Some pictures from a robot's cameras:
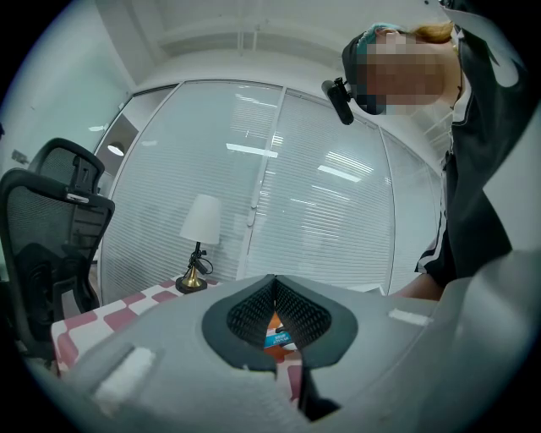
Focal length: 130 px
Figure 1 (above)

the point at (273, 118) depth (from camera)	0.796 m.
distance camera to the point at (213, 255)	0.613 m.
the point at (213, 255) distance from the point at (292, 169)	0.667 m.
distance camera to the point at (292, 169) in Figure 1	0.747 m.
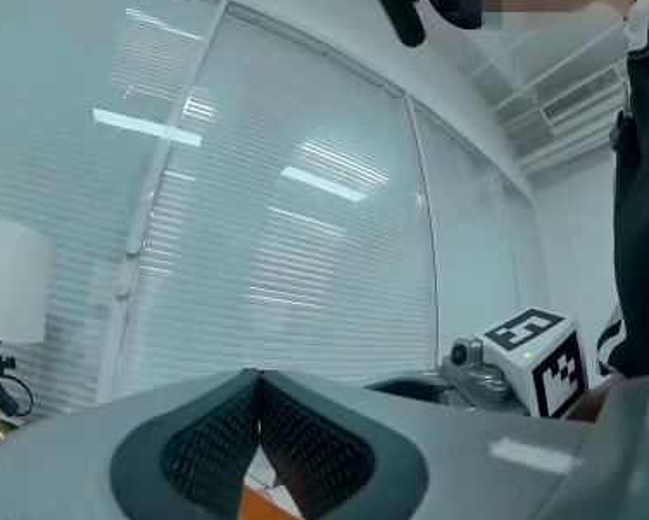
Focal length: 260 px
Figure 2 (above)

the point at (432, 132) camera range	1.445 m.
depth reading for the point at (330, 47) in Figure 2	1.062 m.
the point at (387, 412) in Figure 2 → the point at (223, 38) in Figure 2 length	1.162 m.
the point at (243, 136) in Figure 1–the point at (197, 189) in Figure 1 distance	0.446 m.
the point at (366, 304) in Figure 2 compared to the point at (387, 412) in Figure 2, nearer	The point at (387, 412) in Figure 2.
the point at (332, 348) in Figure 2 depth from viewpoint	0.751 m.
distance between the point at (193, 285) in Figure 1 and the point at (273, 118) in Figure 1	1.093 m.
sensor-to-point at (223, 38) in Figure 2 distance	0.738 m.
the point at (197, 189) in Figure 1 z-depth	0.653 m.
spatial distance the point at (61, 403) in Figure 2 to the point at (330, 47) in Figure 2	1.645 m.
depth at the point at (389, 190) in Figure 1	0.843 m.
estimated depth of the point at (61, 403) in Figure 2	0.330 m.
